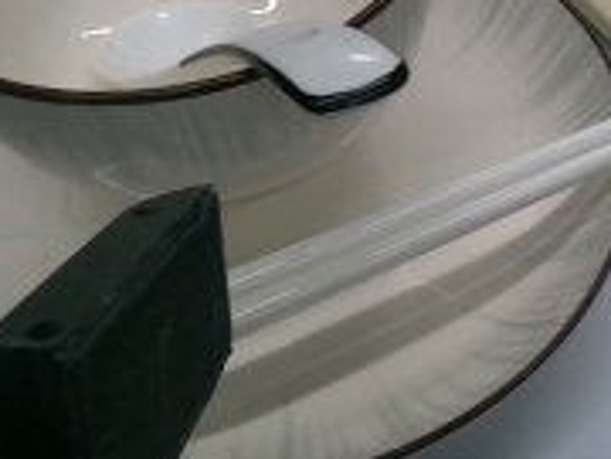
<question>How far into the scene is point (x=195, y=351), counting from the camera? Report lengths in inches.</question>
<answer>3.5 inches</answer>
<question>how far apart point (x=263, y=175) and point (x=585, y=290)
Report lengths in inches.</question>
<answer>2.8 inches</answer>
<question>how far away is point (x=195, y=351) from point (x=599, y=423)
Report lengths in inches.</question>
<answer>4.3 inches</answer>
